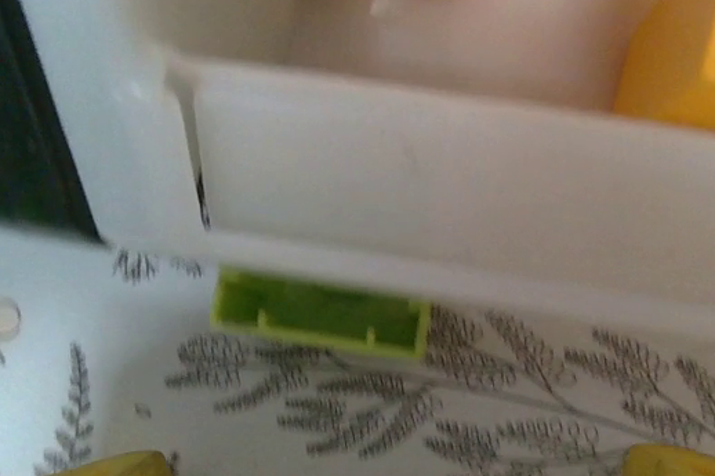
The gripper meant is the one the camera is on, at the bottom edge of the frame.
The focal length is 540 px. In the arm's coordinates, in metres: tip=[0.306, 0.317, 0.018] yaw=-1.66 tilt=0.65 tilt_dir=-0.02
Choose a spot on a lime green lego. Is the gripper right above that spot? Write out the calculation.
Lime green lego: at (293, 311)
Spot straight below the gripper: (398, 471)
Error right in the image: about -0.013 m
Error up in the image: about 0.026 m
Image right, in the arm's axes = (cos(yaw), sin(yaw)) = (cos(-1.66), sin(-1.66)) = (-0.089, -0.996)
Image up, in the arm's axes = (-sin(yaw), cos(yaw)) = (0.996, -0.089)
Move = error right * image right + error up * image up = -0.013 * (-0.089, -0.996) + 0.026 * (0.996, -0.089) = (0.027, 0.011) m
New position = tip + move = (0.306, 0.317) + (0.027, 0.011) = (0.333, 0.328) m
Distance to move = sqrt(0.027^2 + 0.011^2) = 0.029 m
Lined up (within 0.02 m)? 0.029 >= 0.02, so no
